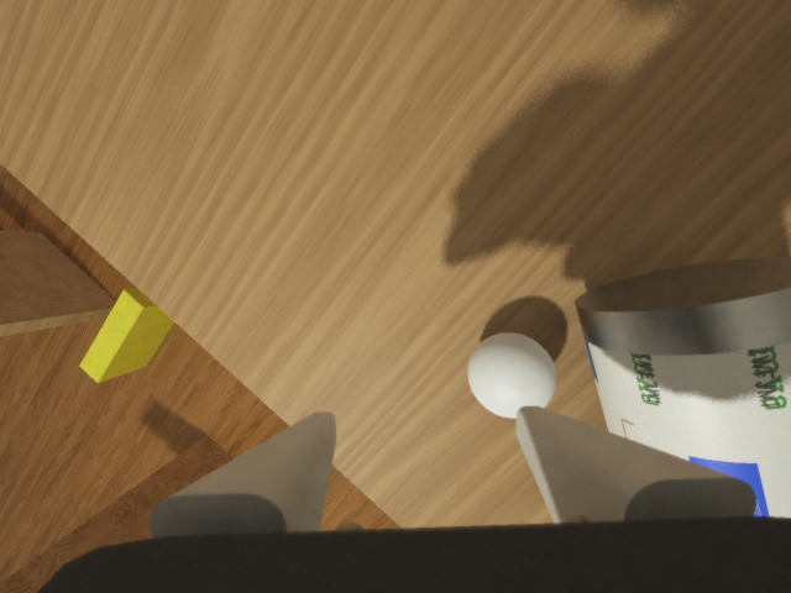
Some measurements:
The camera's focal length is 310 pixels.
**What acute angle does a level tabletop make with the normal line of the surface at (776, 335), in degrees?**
about 88 deg

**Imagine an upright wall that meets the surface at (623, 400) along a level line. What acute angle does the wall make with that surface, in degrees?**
about 21 deg

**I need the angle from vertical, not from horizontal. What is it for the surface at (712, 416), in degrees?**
about 62 deg

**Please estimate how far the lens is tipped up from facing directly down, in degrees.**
about 13 deg

